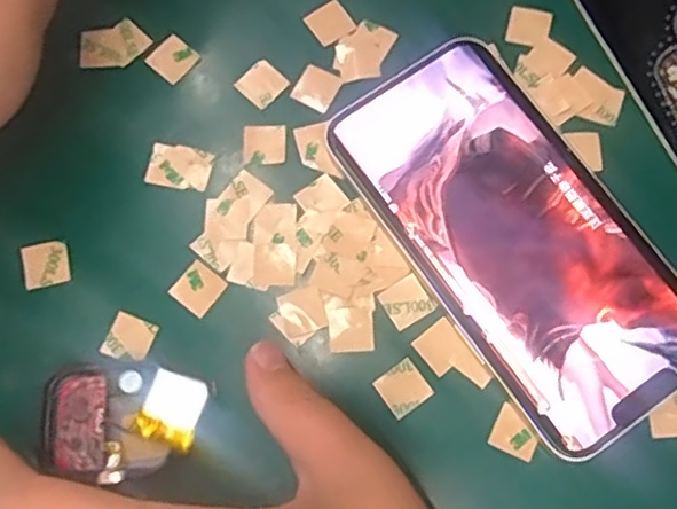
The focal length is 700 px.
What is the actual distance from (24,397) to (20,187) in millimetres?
77

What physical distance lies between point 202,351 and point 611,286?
13.9cm

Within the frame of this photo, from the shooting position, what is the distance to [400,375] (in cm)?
23.5

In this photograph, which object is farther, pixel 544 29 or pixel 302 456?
pixel 544 29

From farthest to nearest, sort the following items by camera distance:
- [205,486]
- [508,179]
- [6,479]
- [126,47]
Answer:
[126,47], [508,179], [205,486], [6,479]

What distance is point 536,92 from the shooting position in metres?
0.259

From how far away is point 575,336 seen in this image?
0.738 ft

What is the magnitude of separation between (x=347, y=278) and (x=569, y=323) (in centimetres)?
7.7

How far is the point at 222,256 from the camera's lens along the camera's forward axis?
25.2 cm

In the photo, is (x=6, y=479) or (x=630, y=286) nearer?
(x=6, y=479)

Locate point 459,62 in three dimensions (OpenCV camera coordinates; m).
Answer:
(0.045, -0.070, 0.257)

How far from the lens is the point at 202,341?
243 millimetres

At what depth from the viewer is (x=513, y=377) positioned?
0.223 m

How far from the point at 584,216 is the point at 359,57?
0.102 metres

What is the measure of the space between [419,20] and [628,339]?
0.143 meters

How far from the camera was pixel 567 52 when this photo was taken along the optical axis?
262mm

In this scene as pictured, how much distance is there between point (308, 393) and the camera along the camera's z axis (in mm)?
213

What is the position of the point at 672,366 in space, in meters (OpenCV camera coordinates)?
(0.109, 0.036, 0.219)

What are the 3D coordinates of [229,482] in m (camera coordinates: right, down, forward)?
(-0.034, 0.072, 0.221)

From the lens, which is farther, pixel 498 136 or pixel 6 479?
pixel 498 136

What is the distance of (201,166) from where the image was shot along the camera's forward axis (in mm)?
262

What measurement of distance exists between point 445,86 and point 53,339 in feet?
0.533

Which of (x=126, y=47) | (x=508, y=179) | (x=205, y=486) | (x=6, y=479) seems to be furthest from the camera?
(x=126, y=47)
